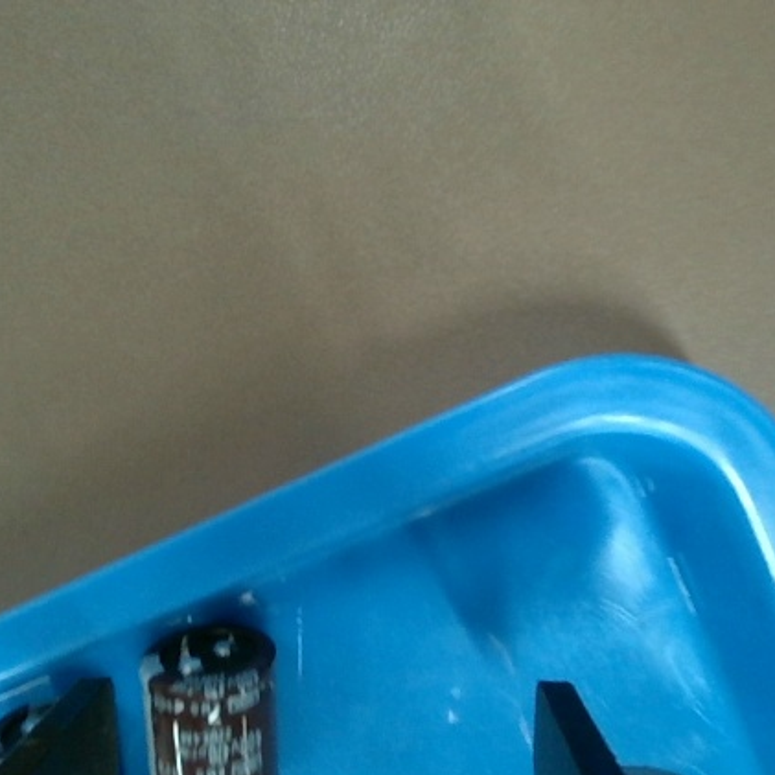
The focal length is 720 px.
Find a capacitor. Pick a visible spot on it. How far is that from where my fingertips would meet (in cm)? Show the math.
Where the fingertips would meet: pixel (325, 719), depth ≈ 16.4 cm
Capacitor: pixel (214, 766), depth ≈ 15.1 cm
Ahead = object depth - fingertip depth = 15.1 - 16.4 = -1.3 cm
Right of the fingertips ≈ -2.3 cm
Down from the fingertips ≈ 0.5 cm
Distance = √(ahead² + right² + down²) = √((-1.3)² + (-2.3)² + 0.5²) = 2.7 cm
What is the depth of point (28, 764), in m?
0.117
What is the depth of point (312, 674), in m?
0.174
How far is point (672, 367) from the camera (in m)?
0.118
